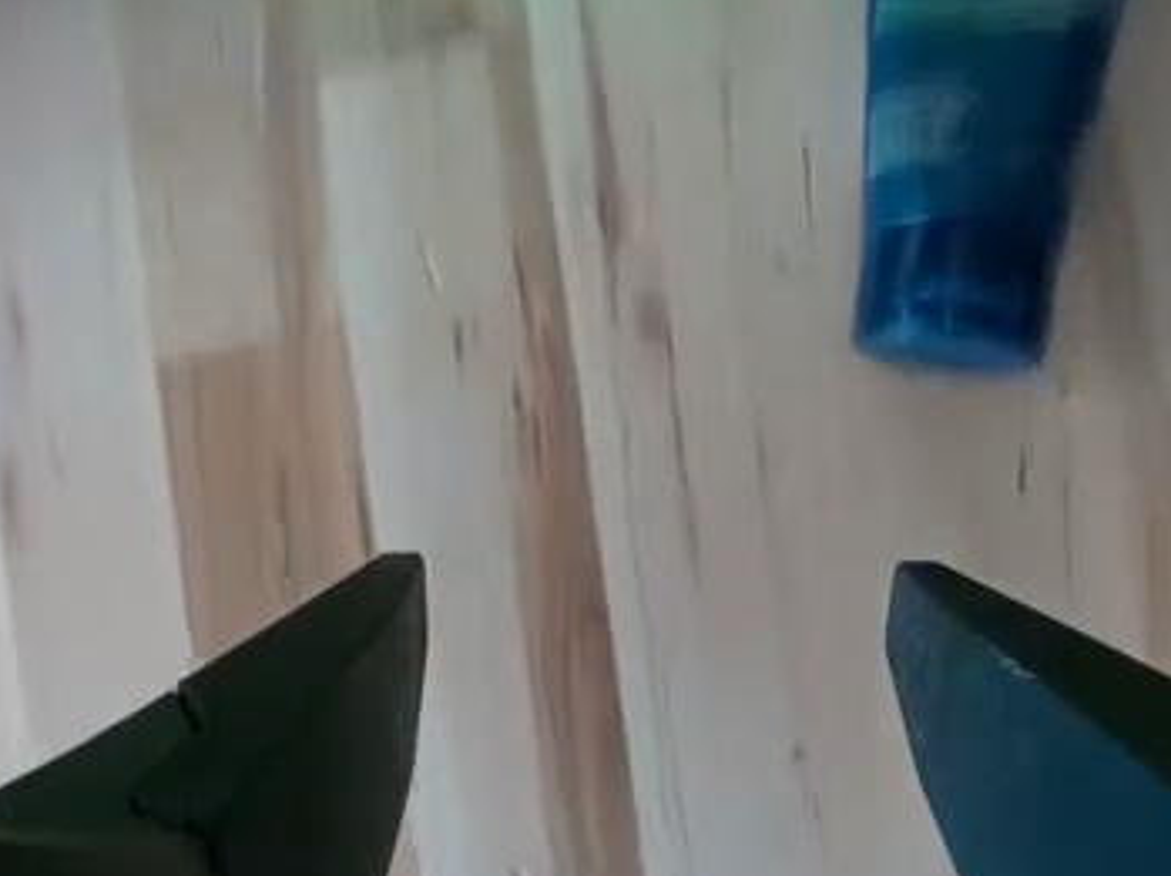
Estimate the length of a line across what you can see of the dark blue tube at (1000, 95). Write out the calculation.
Actual size ≈ 3.3 cm
Edges: (867, 90), (1098, 100)
Apparent size = √((1098 − 867)² + (100 − 90)²) = 231 px
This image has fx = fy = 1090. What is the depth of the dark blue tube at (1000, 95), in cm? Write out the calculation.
Distance = focal length × actual size / apparent size = 1090 × 3.3 / 231 = 15.6 cm
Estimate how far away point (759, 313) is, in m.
0.187
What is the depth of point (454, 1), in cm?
20.1
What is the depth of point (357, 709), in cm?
8.3
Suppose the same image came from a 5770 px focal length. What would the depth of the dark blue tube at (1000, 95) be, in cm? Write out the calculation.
Distance = focal length × actual size / apparent size = 5770 × 3.3 / 231 = 82.4 cm
